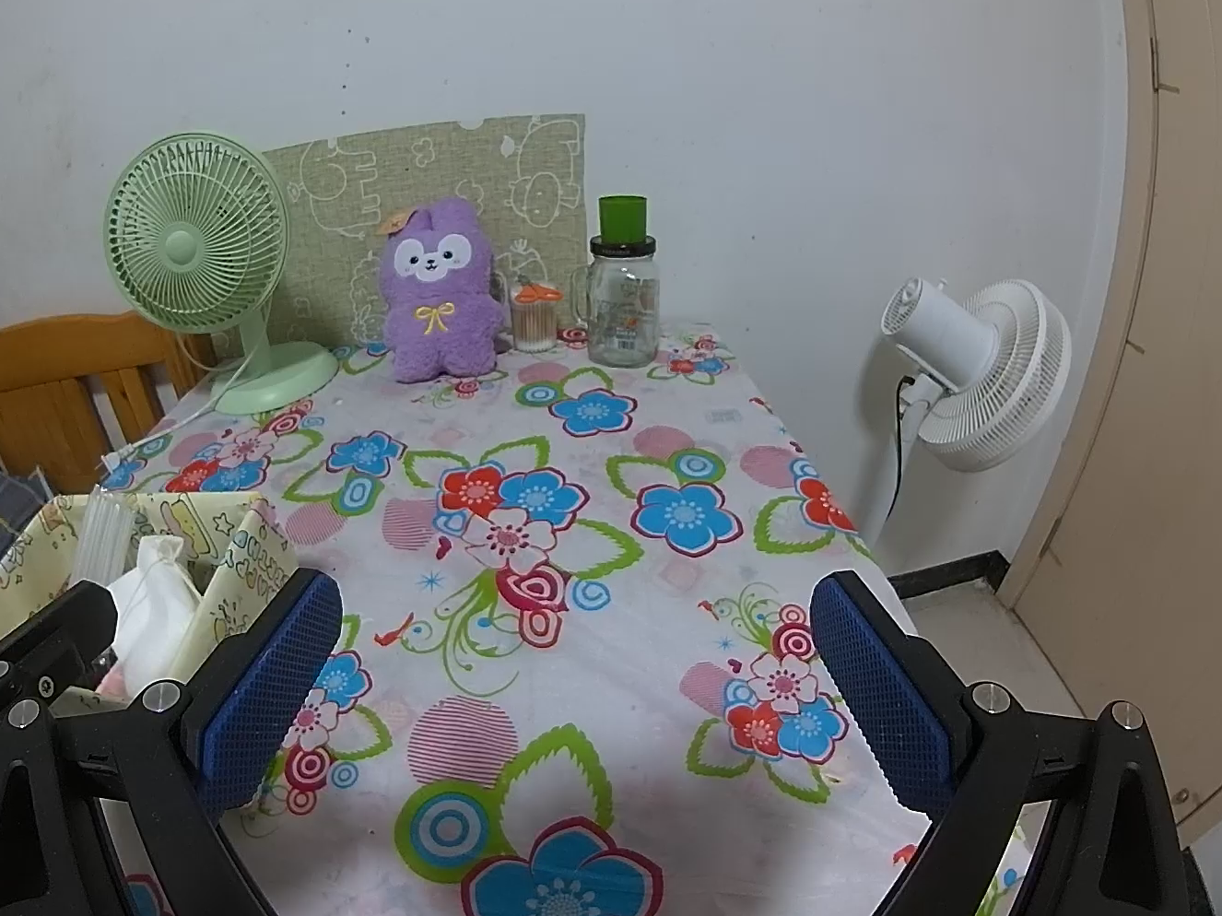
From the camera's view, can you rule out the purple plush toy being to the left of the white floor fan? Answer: no
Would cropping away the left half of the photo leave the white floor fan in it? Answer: yes
